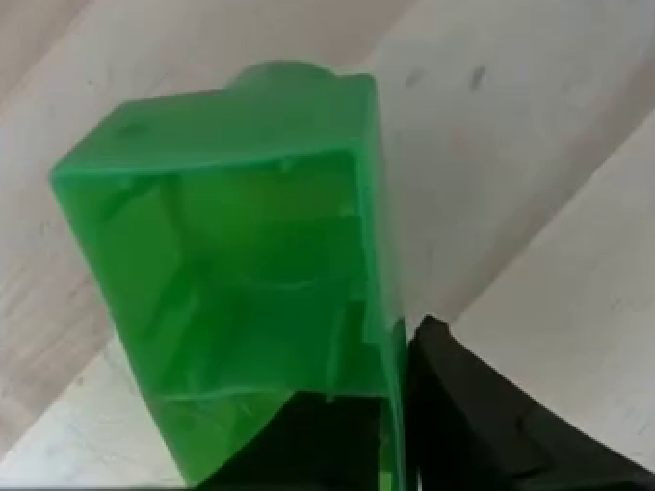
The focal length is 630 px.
Is point (85, 480) less than 6 centimetres out from the lens? Write 1 for yes and 0 for no. -> 0
Is the worktop at (654, 201) less than 7 centimetres out from the lens? Write 1 for yes and 0 for no. -> 0
Is point (26, 372) less than 20 centimetres out from the lens? Write 1 for yes and 0 for no. -> 1
